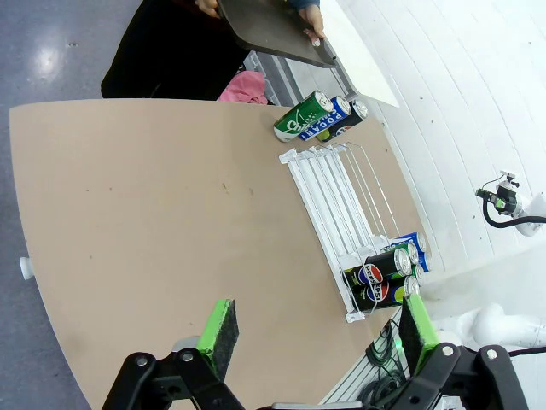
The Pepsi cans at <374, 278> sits 569 millimetres from the camera.
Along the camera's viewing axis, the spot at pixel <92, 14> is 1339 millimetres out.
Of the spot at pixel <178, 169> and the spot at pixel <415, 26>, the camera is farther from the spot at pixel <415, 26>.
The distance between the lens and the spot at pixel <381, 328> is 695 millimetres.
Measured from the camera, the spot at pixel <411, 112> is 1911 millimetres away.
